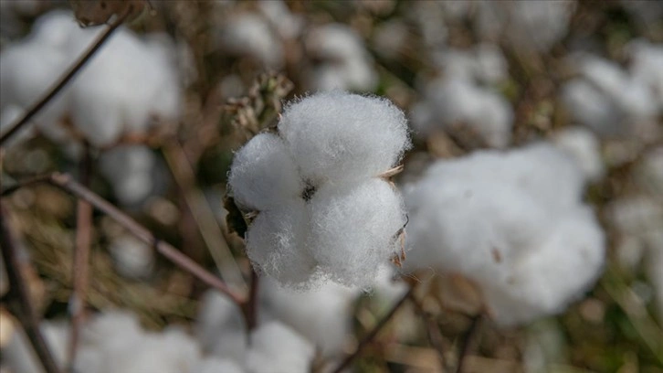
### Quick one: depth of the cotton bur at (323, 190)?
0.432 meters.

### Along the camera's optical axis, how much farther is the point at (462, 199) than the point at (314, 111)?
0.138 meters.

### Depth reading at the point at (249, 154)?
0.435 meters.

### Judge whether the point at (274, 307) lies more than 0.93 meters away from the camera. Return a boolean.
False

### distance from the point at (249, 154) to the cotton bur at (323, 190)?
0.029 meters.

